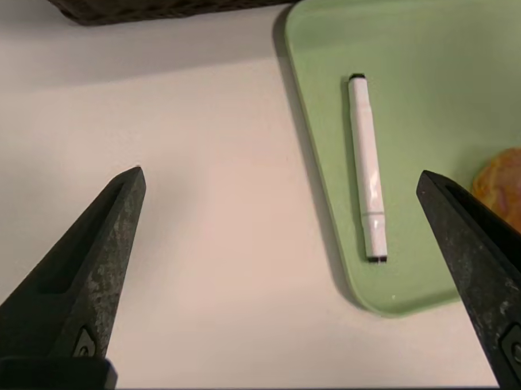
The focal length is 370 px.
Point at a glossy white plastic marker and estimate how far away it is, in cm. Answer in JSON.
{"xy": [360, 110], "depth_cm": 29.6}
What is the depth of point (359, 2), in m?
0.33
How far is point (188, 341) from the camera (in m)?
0.26
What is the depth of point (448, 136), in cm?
31.6
